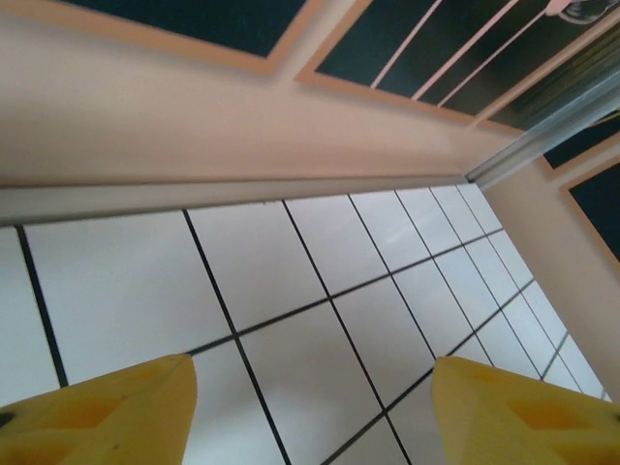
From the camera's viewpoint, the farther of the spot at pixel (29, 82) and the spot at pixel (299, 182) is the spot at pixel (299, 182).
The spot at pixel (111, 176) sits 10.1 inches from the camera.
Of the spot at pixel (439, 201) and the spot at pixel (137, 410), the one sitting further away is the spot at pixel (439, 201).
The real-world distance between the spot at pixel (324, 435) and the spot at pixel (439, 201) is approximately 15.9 inches.
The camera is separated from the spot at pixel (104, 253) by 9.0 inches.
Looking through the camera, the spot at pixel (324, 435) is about 10.3 inches away.
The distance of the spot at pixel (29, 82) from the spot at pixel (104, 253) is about 3.8 inches.
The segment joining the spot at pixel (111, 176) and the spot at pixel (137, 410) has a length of 8.9 inches.
